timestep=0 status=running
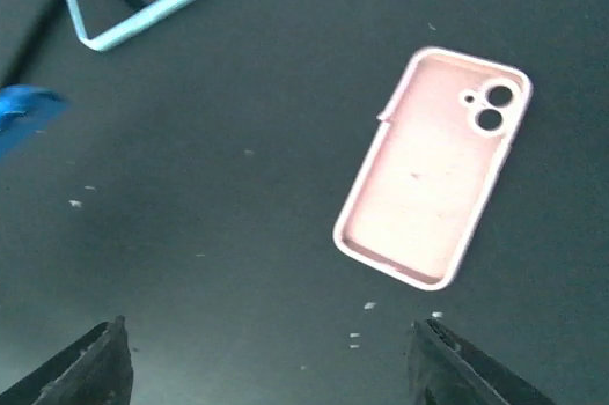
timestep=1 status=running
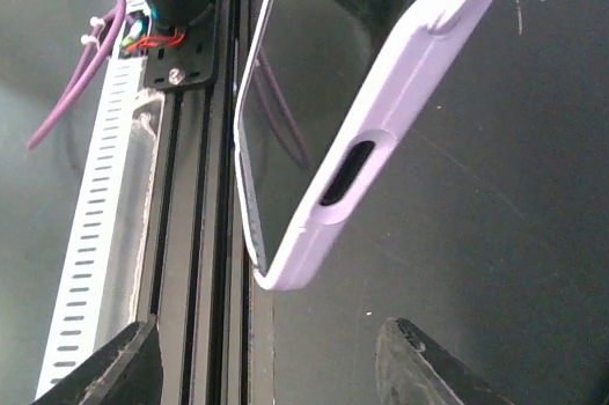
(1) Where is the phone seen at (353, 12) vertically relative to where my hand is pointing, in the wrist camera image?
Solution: 6.4 centimetres up
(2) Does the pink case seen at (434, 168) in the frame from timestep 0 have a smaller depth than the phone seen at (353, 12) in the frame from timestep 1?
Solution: no
